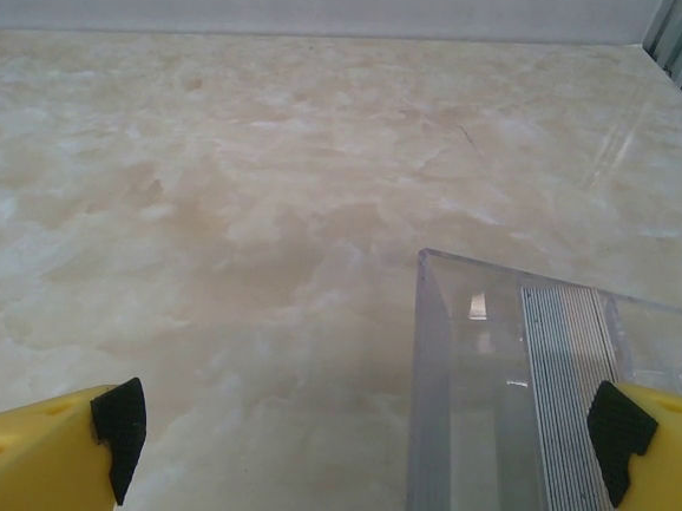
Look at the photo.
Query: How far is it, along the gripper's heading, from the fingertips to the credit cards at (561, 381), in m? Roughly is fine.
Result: Around 0.07 m.
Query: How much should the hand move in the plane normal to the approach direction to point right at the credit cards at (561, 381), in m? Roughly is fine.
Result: 0.08 m right, then 0.06 m down.
